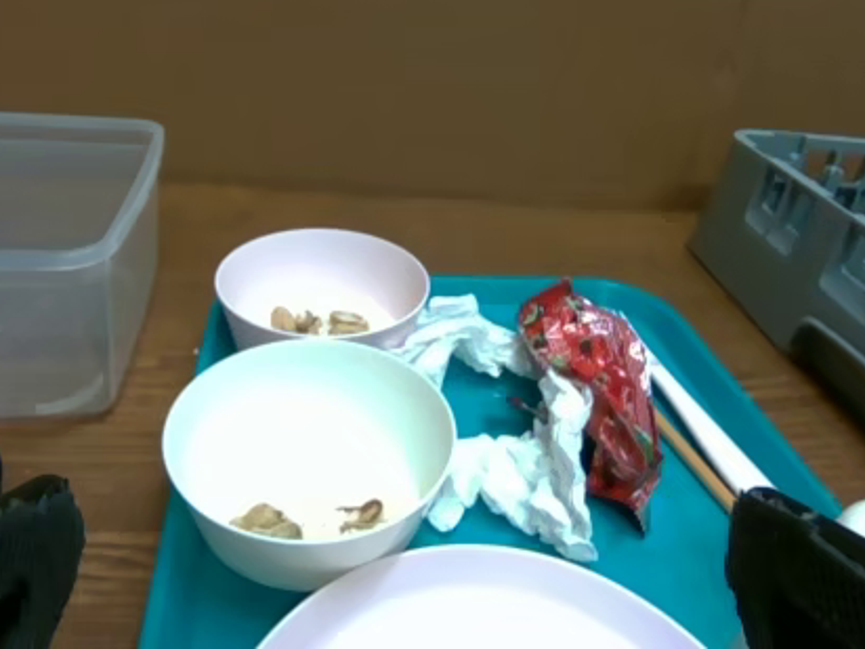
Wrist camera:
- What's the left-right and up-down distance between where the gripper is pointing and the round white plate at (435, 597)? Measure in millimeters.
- Right by 11 millimetres, down by 147 millimetres.
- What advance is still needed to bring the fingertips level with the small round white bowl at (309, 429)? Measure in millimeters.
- 183 millimetres.
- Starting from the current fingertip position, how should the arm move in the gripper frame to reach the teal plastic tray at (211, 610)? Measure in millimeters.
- Left by 73 millimetres, down by 153 millimetres, forward by 102 millimetres.
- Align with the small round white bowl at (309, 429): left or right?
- Left.
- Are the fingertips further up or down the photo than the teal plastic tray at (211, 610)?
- Up.
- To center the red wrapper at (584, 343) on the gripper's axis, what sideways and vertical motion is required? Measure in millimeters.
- Right by 90 millimetres, down by 111 millimetres.
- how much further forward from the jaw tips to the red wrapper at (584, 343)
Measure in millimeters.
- 222 millimetres.
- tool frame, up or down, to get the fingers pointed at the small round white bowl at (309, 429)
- Down.
